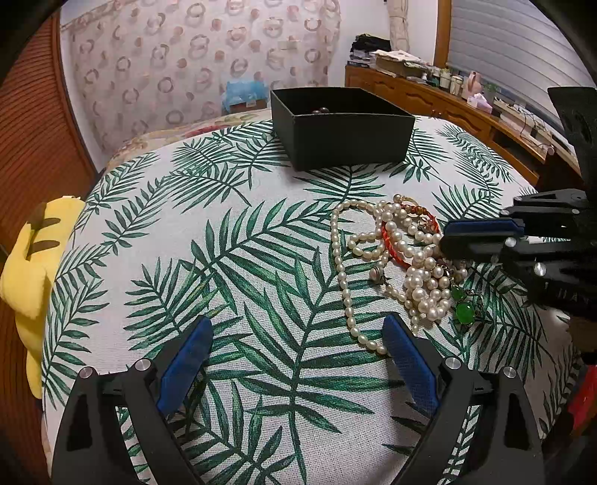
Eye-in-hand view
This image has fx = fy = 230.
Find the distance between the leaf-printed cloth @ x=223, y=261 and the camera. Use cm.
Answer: 14.5 cm
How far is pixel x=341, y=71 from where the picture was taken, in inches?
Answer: 65.6 in
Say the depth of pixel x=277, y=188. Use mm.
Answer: 191 mm
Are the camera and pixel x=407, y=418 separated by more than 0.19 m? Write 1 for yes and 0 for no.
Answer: 0
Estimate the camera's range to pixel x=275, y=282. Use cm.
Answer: 13.5 cm
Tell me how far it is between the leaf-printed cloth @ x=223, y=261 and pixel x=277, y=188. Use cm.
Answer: 8.2 cm
